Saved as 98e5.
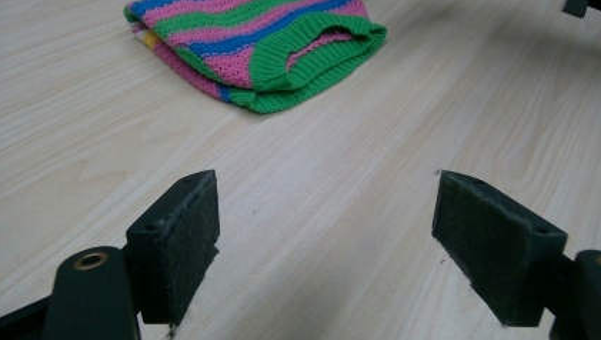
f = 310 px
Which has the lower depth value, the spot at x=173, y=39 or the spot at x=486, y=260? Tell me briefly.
The spot at x=486, y=260.

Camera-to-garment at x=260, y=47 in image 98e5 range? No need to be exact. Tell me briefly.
It's about 21 cm away.

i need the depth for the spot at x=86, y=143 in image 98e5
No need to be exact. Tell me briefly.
17 cm, roughly.

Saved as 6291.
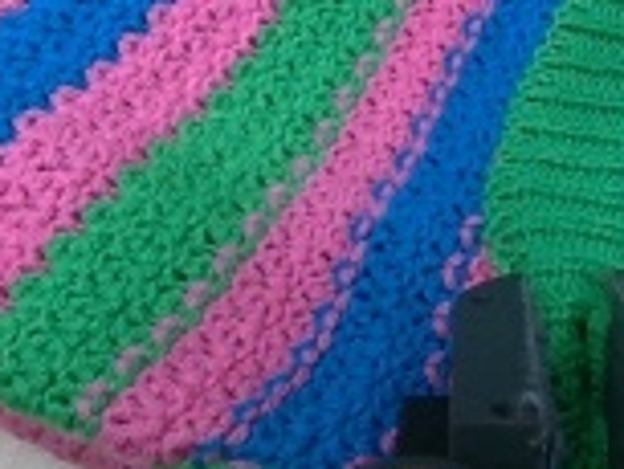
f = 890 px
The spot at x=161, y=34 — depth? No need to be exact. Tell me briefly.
Its depth is about 12 cm.

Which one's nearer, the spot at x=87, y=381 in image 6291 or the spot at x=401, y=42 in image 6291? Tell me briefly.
The spot at x=87, y=381 in image 6291.

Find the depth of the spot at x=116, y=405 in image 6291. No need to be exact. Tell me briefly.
I'd estimate 10 cm.

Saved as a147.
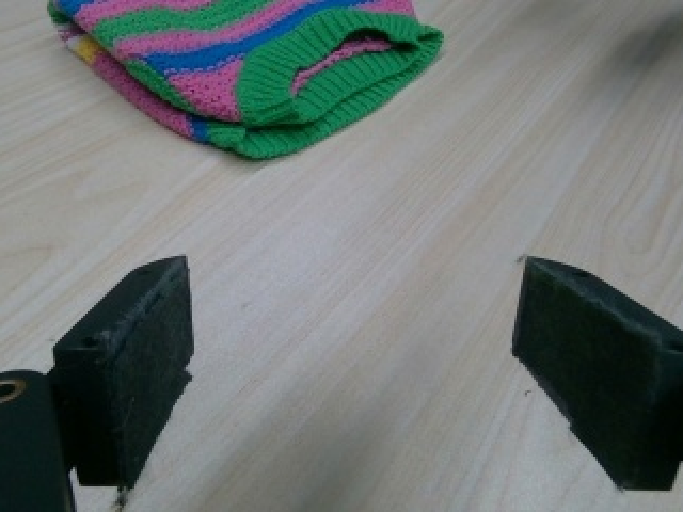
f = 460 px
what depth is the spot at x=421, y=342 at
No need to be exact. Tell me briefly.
Around 16 cm.

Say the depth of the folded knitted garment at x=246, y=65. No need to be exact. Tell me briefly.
Maybe 20 cm.

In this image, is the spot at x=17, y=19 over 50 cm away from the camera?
nope

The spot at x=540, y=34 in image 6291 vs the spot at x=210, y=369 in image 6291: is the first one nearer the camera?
nope

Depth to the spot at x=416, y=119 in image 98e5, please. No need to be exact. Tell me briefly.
It's about 21 cm away.

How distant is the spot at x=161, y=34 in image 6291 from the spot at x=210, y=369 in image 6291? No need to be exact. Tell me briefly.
That's roughly 5 cm.

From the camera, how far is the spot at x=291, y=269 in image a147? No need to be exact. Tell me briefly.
Somewhere near 17 cm.

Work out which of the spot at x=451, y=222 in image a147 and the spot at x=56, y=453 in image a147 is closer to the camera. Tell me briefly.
Closer: the spot at x=56, y=453 in image a147

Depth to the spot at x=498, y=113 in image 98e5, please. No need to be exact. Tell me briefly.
22 cm.

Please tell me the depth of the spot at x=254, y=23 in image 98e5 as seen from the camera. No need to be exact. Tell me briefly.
Maybe 23 cm.

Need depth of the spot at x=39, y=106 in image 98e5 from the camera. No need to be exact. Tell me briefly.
The spot at x=39, y=106 in image 98e5 sits about 18 cm away.

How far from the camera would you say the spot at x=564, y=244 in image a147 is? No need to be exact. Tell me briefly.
Close to 19 cm.

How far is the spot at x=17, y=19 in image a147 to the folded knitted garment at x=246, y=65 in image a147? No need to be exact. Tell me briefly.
That's roughly 13 cm.

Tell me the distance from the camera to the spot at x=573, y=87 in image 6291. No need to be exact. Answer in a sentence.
The camera is 12 cm from the spot at x=573, y=87 in image 6291.

